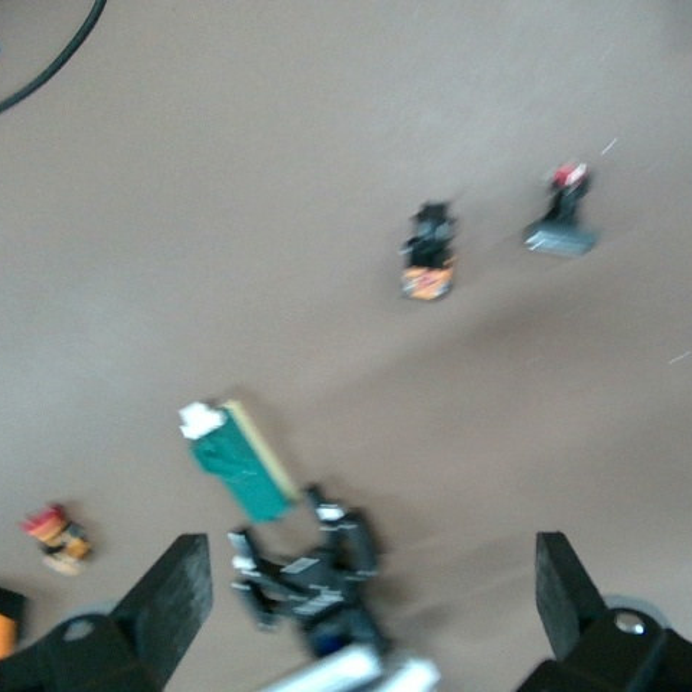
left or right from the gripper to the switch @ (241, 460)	left
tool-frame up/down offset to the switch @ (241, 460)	down: 0.085 m
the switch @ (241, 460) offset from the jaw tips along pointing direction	0.346 m
